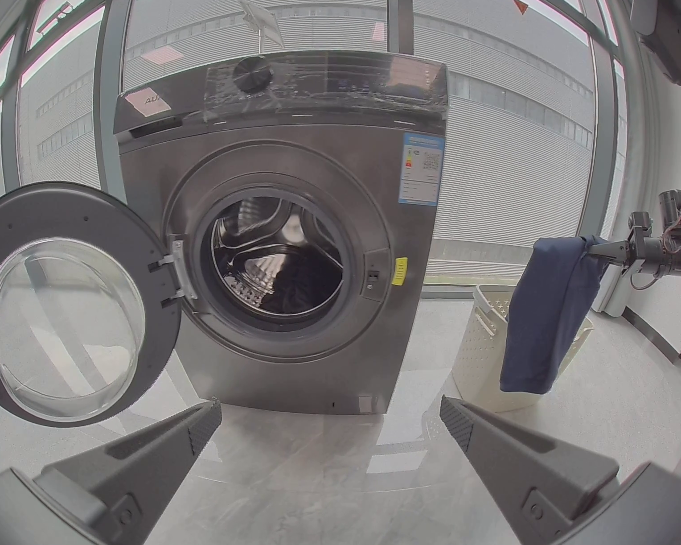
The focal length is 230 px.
**Question:** Does point x=402, y=310 lie farther from the camera than point x=252, y=140?
[1] No [2] Yes
**Answer:** [2]

**Question:** Does the basket at pixel x=478, y=302 lie farther from the camera than point x=403, y=188?
[1] No [2] Yes
**Answer:** [2]

**Question:** Does point x=494, y=394 lie farther from the camera than point x=424, y=160?
[1] No [2] Yes
**Answer:** [2]

**Question:** Does point x=352, y=324 lie farther from the camera than point x=317, y=117?
[1] Yes [2] No
**Answer:** [1]

**Question:** Taking depth into account, what's the distance between point x=424, y=160 and the basket at pixel x=478, y=302?
[1] 0.34 m [2] 0.47 m [3] 0.66 m
**Answer:** [2]

